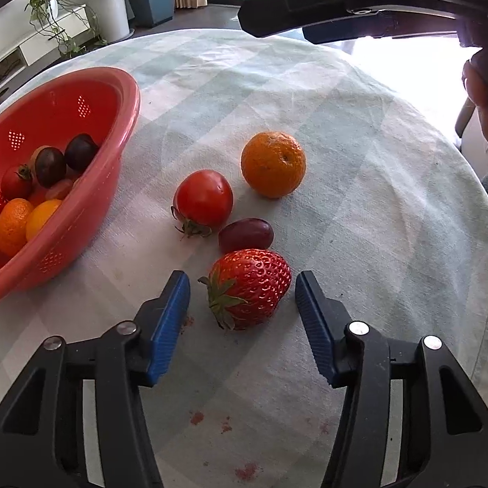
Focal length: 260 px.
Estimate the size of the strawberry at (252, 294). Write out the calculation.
True size ≈ 3.3 cm
Edges: (231, 252), (265, 319)
Size in pixels = √((265 − 231)² + (319 − 252)²) = 75 px
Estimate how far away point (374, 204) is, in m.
0.158
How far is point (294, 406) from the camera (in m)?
0.099
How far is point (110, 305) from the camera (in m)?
0.131
